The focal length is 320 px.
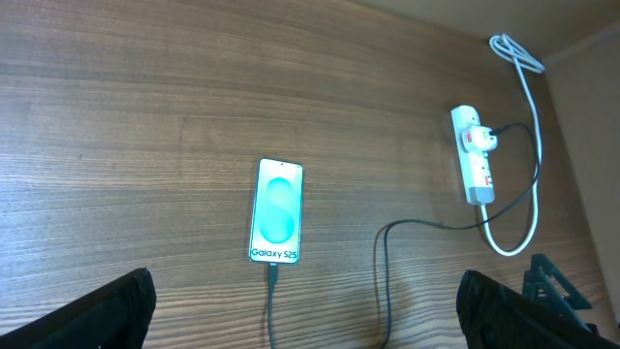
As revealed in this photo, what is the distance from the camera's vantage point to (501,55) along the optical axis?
800mm

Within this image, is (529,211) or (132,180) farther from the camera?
(529,211)

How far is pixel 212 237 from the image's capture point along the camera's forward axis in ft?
1.330

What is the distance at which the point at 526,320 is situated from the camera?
0.069 metres

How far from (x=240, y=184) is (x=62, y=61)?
26.4 cm

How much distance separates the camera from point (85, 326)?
67 millimetres

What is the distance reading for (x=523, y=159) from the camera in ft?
2.410

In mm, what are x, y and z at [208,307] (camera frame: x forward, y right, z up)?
(384, -125, -163)

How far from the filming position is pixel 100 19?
1.354 feet

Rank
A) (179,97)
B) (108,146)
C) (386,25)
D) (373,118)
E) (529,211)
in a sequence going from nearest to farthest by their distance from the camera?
(108,146), (179,97), (373,118), (386,25), (529,211)

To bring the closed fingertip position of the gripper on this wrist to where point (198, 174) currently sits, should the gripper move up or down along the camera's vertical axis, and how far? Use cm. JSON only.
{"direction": "up", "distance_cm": 3.4}

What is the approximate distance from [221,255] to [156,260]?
0.249 feet

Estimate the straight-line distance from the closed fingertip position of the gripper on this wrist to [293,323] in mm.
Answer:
367

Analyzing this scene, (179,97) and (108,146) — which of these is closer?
(108,146)

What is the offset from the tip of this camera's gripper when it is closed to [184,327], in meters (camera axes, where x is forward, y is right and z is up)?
(0.273, -0.148, -0.146)

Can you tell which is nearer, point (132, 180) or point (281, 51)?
point (132, 180)

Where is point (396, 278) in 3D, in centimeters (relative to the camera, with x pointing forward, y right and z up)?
(50.8, 13.9, -16.8)

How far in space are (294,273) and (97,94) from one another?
1.131 ft

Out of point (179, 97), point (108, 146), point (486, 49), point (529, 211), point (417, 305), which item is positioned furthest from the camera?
point (486, 49)

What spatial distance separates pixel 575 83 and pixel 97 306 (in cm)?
108.7

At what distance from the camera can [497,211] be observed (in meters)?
0.650

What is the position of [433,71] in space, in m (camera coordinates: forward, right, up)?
(0.674, 0.265, 0.224)

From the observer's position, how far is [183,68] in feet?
1.457

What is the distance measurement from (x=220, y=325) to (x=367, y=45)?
0.539 m

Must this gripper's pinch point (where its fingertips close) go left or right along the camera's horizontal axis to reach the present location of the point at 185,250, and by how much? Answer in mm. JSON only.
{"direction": "left", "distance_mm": 154}

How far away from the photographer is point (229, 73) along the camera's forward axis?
1.549 ft

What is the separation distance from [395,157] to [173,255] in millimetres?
393
